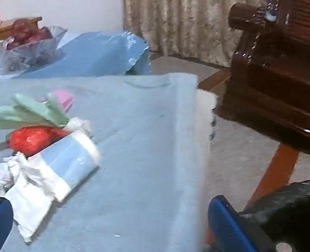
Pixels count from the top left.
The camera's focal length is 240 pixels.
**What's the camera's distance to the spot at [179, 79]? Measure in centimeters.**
44.0 cm.

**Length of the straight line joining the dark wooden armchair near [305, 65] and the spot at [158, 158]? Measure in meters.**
They're about 1.321 m apart.

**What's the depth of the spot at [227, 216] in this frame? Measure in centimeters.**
Depth: 9.4 cm.

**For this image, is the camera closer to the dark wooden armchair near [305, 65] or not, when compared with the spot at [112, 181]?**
No.

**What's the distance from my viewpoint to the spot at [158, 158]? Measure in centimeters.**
29.2 cm.

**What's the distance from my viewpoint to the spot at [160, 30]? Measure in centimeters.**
About 228.5 cm.

